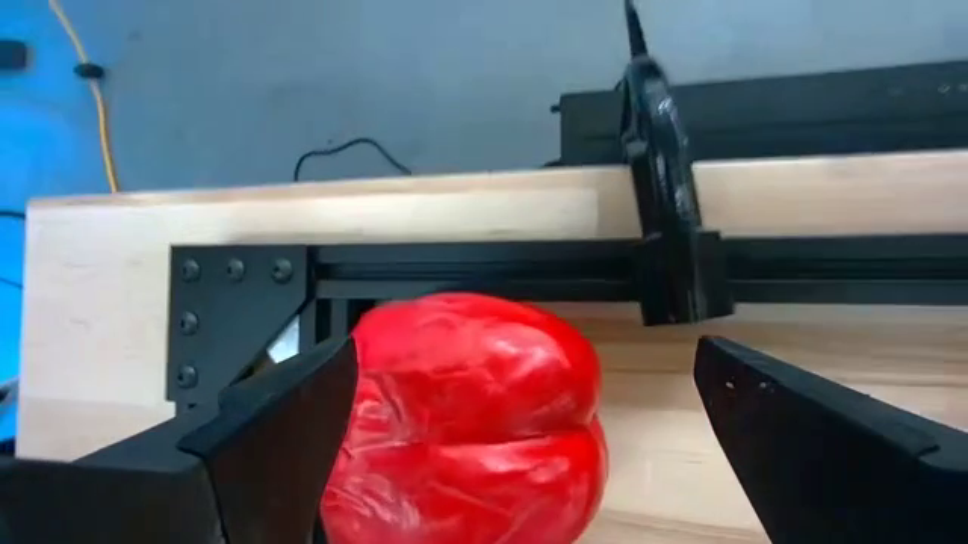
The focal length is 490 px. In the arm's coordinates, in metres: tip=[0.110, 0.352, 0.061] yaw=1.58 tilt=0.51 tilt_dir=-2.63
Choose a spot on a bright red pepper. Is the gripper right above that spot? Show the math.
Bright red pepper: at (478, 417)
Where the gripper would land: (532, 361)
Error right in the image ≈ -0.011 m
Error up in the image ≈ -0.012 m
Image right, in the arm's axes = (cos(yaw), sin(yaw)) = (cos(1.58), sin(1.58)) = (-0.009, 1.000)
Image up, in the arm's axes = (-sin(yaw), cos(yaw)) = (-1.000, -0.009)
Move = error right × image right + error up × image up = -0.011 × (-0.009, 1.000) + (-0.012) × (-1.000, -0.009) = (0.012, -0.011) m
Target = tip + move = (0.110, 0.352) + (0.012, -0.011) = (0.122, 0.341) m
Distance to move = √(0.012² + (-0.011)²) = 0.016 m
Lined up (within 0.02 m)? 0.016 < 0.02, so yes
